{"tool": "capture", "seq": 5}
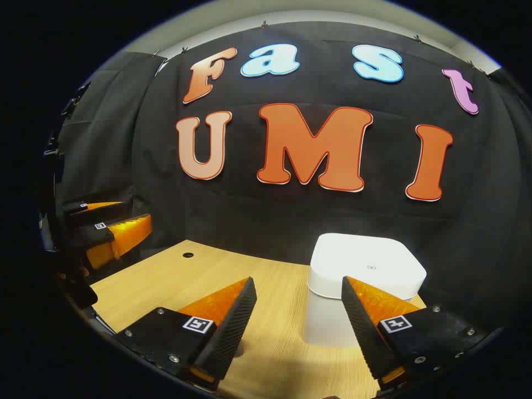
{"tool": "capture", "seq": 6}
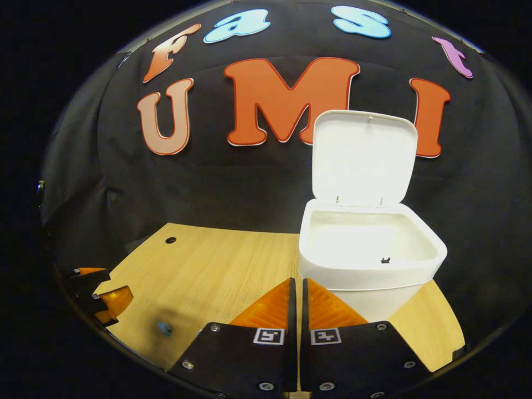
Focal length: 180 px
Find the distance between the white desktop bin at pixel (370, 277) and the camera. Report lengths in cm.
16 cm

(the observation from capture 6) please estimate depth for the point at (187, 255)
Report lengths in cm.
56 cm

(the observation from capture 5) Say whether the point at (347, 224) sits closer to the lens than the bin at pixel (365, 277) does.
no

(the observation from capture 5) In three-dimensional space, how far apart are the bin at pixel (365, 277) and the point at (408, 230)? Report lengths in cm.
43 cm

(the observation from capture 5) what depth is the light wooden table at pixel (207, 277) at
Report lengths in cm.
57 cm

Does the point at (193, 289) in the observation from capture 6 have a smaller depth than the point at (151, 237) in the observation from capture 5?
yes

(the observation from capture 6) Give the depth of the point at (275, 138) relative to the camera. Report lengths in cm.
47 cm

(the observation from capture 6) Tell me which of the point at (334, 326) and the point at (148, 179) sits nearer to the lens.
the point at (334, 326)

